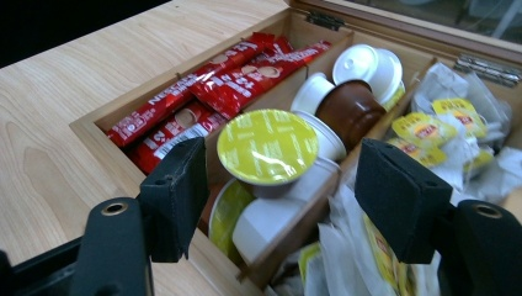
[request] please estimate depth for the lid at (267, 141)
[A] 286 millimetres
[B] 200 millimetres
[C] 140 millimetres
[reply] C
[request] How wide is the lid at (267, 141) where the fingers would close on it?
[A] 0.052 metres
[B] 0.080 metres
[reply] A
